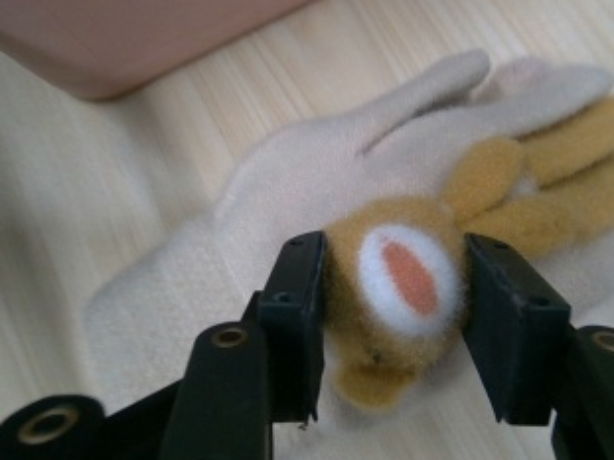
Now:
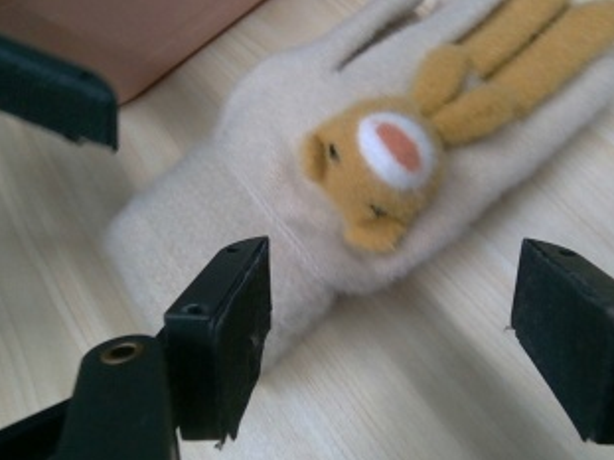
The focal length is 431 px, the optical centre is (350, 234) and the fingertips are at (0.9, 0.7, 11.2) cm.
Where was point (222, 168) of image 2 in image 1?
[217, 263]
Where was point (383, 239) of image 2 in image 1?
[379, 397]
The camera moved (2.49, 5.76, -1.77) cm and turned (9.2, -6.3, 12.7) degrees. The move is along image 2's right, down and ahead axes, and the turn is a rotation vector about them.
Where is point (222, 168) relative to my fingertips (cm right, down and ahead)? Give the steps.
Same point in image 1: (217, 263)
Lens distortion: small
With the camera's turn undone = (217, 263) rotated by (-9.2, 6.3, -12.7) degrees = (281, 355)
Parallax in y = 355 - 168 = 187 px
Pixels from centre = 355 - 234 = 121 px
Depth = (focal length × move down - pixels from centre × move ahead) / parallax = (431 × 5.76 - 121 × (-1.77)) / 187 = (2482.56 - (-214.17)) / 187 = 2696.73 / 187 = 14.4 cm
Right of the camera = (x - centre x) × depth / focal length = (222 - 350) × 14.4 / 431 = -4.3 cm
Down from the camera = (y - centre y) × depth / focal length = (168 - 234) × 14.4 / 431 = -2.2 cm
Offset = (right, down, depth) - fingertips = (-4.3, -2.2, 14.4) - (0.9, 0.7, 11.2) = (-5.2, -2.9, 3.2) cm
Between the fingers? no
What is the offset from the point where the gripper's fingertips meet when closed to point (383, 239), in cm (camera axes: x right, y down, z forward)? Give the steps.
Same point in image 1: (379, 397)
Lens distortion: small
With the camera's turn undone = (379, 397) rotated by (-9.2, 6.3, -12.7) degrees = (478, 468)
Parallax in y = 468 - 239 = 229 px
Pixels from centre = 468 - 234 = 234 px
Depth = (focal length × move down - pixels from centre × move ahead) / parallax = (431 × 5.76 - 234 × (-1.77)) / 229 = (2482.56 - (-414.18)) / 229 = 2896.74 / 229 = 12.6 cm
Right of the camera = (x - centre x) × depth / focal length = (383 - 350) × 12.6 / 431 = 1.0 cm
Down from the camera = (y - centre y) × depth / focal length = (239 - 234) × 12.6 / 431 = 0.1 cm
Offset = (right, down, depth) - fingertips = (1.0, 0.1, 12.6) - (0.9, 0.7, 11.2) = (0.1, -0.6, 1.4) cm
Between the fingers? maybe
